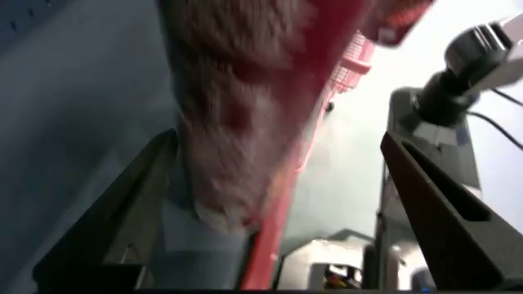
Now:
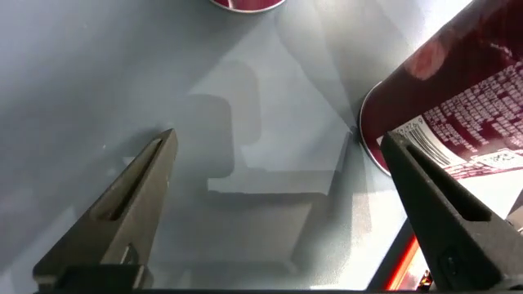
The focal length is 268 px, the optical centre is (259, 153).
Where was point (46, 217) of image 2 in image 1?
out of view
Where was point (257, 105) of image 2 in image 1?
hidden
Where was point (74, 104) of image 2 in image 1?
out of view
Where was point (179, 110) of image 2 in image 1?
[70, 220]
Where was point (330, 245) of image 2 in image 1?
[202, 277]
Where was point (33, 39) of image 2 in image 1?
out of view
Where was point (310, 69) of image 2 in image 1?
hidden
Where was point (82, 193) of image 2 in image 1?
out of view
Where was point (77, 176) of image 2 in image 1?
out of view
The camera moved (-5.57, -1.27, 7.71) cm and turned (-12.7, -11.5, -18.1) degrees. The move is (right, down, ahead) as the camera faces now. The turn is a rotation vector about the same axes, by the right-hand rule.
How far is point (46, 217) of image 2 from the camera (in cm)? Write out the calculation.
Same point in image 1: out of view, so can't triangulate
Depth ≈ 13.1 cm
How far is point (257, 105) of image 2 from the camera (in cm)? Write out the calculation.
Same point in image 1: hidden, so can't triangulate
Depth ≈ 15.4 cm
